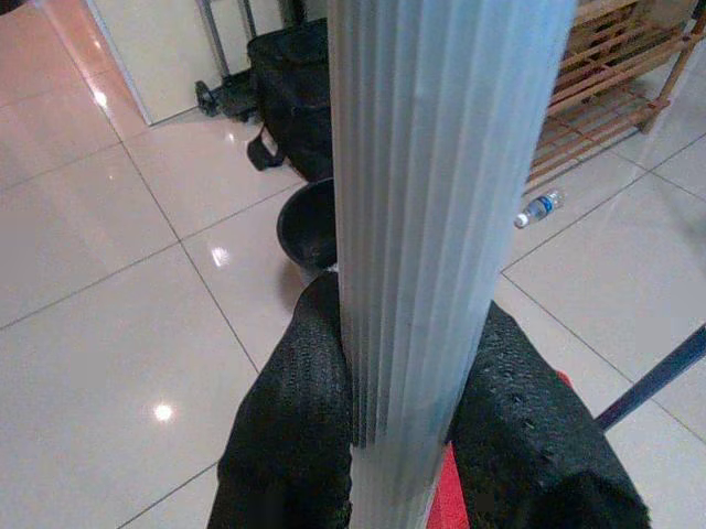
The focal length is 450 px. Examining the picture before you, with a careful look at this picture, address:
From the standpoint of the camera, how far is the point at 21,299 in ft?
3.297

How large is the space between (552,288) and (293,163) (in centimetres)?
70.0

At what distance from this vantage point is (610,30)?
108.9 centimetres

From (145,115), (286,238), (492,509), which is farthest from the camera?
(145,115)

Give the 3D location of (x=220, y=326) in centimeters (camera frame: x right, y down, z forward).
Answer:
(-28.2, 13.1, 93.1)

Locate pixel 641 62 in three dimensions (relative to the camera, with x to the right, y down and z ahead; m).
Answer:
(0.642, -0.455, 1.005)

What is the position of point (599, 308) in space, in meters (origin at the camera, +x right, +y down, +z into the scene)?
(0.493, 0.090, 0.905)

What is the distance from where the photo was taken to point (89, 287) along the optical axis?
100.9cm

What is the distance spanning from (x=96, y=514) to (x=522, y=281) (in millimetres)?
902

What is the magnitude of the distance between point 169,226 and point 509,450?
116.8 centimetres

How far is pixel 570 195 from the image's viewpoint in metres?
1.091

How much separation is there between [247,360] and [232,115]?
82.4 centimetres

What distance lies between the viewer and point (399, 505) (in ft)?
0.312

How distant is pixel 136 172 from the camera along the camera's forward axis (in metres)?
1.252

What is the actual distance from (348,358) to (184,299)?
981 millimetres

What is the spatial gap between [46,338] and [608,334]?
114.3 cm

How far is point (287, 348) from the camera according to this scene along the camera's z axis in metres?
0.069

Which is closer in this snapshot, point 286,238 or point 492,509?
point 492,509

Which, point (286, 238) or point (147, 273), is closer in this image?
point (286, 238)

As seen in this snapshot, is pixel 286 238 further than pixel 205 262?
No

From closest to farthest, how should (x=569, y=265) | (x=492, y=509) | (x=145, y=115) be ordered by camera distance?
(x=492, y=509) < (x=569, y=265) < (x=145, y=115)

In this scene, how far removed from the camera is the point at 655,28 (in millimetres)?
1146

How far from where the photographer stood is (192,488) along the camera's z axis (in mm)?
762
